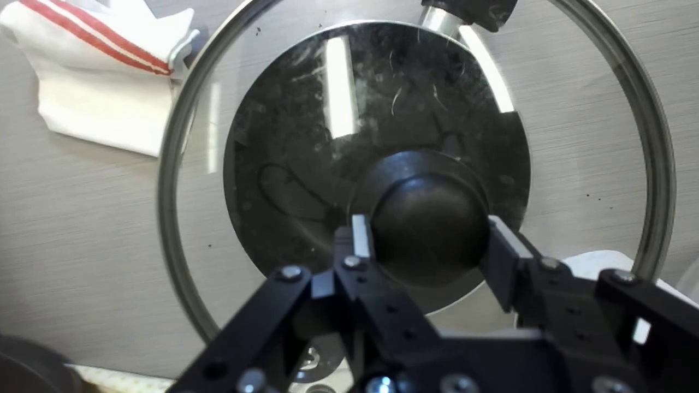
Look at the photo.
Q: i need the depth for the spot at pixel 378,123
Report lengths in meters.
A: approximately 0.207 metres
Q: distance from camera to the spot at pixel 565,347? Report lengths in meters.
A: approximately 0.084 metres
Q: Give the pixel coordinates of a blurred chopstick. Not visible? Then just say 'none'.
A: none
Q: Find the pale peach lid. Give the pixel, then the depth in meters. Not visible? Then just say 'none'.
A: none
Q: Give a pixel on the lid, and its distance along the optical axis in meters. Not visible? Then just say 'none'.
A: 170,180, 0.208 metres
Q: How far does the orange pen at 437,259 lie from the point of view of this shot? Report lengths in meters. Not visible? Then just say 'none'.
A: none
